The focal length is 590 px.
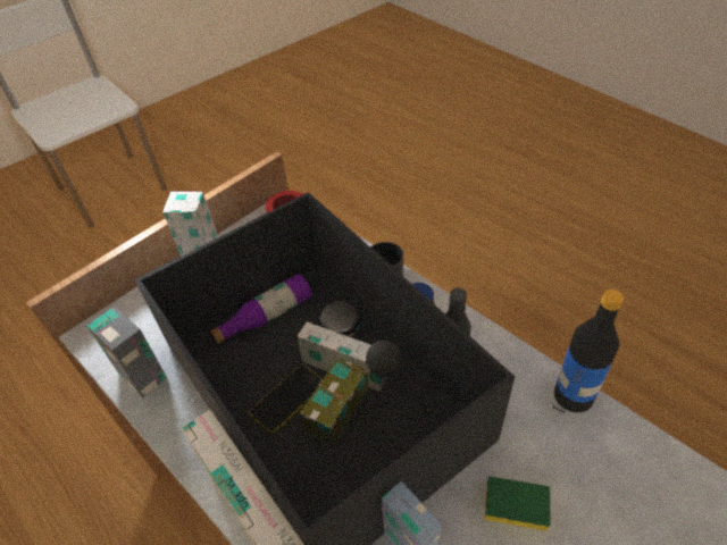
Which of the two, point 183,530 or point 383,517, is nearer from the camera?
point 383,517

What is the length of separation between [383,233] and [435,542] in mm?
1826

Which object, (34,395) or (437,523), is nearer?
(437,523)

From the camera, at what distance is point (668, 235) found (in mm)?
2494

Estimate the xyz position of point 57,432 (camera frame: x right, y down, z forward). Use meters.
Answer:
(-1.057, 0.551, 2.021)

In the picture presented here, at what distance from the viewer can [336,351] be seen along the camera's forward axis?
113.6 cm

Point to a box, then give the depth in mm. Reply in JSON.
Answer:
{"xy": [332, 349], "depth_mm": 1138}

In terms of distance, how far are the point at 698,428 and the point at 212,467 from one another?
1.673 meters

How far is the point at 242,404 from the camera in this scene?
1.170 m

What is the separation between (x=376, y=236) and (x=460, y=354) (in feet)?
5.215

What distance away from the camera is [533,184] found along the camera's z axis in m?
2.768

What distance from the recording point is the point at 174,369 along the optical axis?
1240 millimetres

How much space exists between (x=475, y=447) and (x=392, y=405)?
0.192 metres

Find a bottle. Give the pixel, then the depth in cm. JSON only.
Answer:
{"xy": [265, 308], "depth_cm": 126.8}

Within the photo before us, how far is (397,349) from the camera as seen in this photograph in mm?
1067

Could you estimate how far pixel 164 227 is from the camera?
4.559ft

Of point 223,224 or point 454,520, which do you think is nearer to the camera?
point 454,520

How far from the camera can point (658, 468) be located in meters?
1.040

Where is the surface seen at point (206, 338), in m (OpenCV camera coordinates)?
(-0.346, 0.146, 1.287)

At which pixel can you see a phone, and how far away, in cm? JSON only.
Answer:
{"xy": [285, 399], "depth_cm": 116.4}
